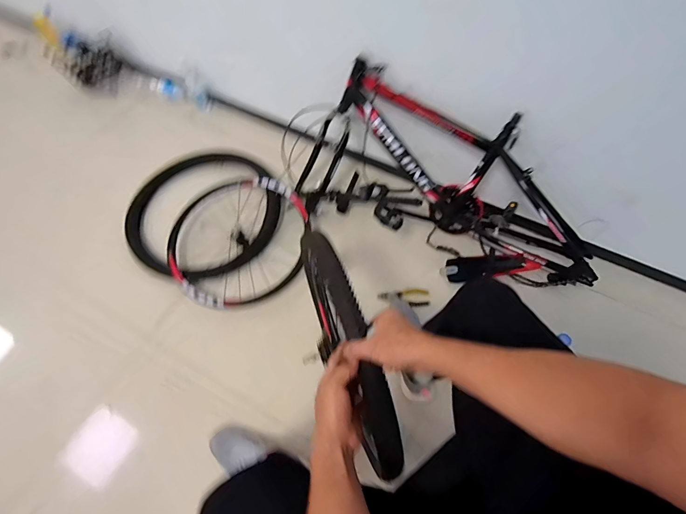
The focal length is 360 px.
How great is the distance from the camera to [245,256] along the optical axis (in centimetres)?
119.0

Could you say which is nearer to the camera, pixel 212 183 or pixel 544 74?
pixel 544 74

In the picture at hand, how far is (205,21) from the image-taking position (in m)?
1.126

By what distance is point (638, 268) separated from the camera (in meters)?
1.191

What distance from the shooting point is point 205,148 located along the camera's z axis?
1.442 metres

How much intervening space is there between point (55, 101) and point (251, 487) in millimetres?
1782

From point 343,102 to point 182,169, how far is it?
0.675 meters

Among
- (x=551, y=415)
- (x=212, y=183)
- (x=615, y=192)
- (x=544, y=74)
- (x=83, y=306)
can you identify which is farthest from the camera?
(x=212, y=183)

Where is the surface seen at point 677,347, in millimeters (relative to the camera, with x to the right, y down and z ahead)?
(1011, 273, 1094)

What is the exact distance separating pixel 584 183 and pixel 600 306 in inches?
15.55

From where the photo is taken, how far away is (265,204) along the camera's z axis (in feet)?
4.076

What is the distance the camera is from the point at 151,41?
1267mm

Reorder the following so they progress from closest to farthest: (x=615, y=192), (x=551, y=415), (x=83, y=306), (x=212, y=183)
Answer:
(x=551, y=415) < (x=615, y=192) < (x=83, y=306) < (x=212, y=183)

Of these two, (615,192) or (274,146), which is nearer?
(615,192)

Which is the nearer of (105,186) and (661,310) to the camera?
(661,310)

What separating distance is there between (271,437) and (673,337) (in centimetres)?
123.6

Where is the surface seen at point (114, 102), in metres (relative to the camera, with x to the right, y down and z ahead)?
(-1.003, -0.677, 1.586)

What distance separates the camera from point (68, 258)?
1164 millimetres

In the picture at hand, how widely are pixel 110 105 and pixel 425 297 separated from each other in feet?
5.138

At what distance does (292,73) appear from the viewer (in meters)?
1.220

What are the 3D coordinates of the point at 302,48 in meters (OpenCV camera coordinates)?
(-0.126, -0.646, 1.120)

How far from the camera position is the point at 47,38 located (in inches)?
67.01

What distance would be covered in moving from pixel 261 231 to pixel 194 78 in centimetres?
67.5
